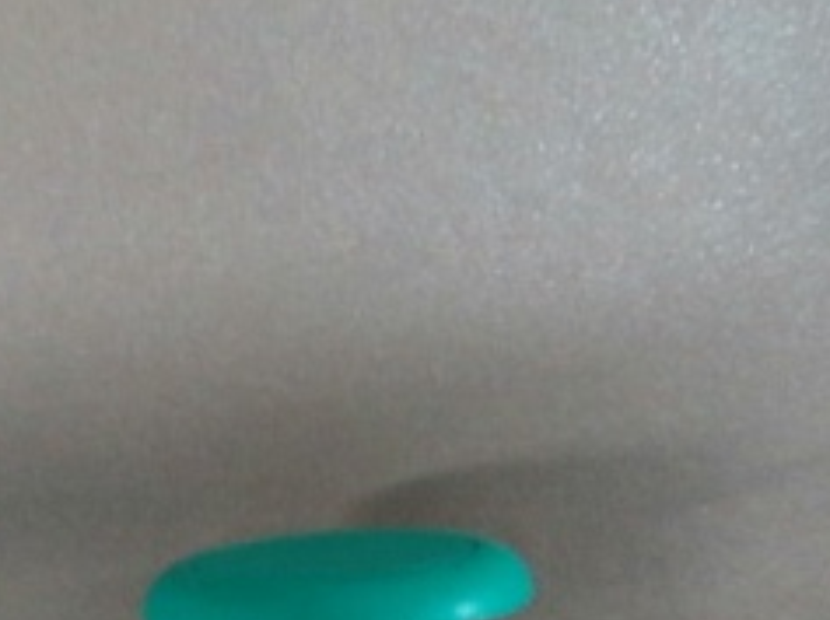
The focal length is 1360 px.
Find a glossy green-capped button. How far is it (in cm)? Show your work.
Position in the image: (320, 614)
Edge pixels: (145, 618), (495, 618)
Size in the image = 495 - 145 = 350 px
Physical size ≈ 3.4 cm
Distance = focal length × physical size / size in the image = 1360 × 3.4 / 350 = 13.2 cm
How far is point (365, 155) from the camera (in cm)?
15.7
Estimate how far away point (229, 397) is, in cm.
16.1
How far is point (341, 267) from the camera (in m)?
0.159
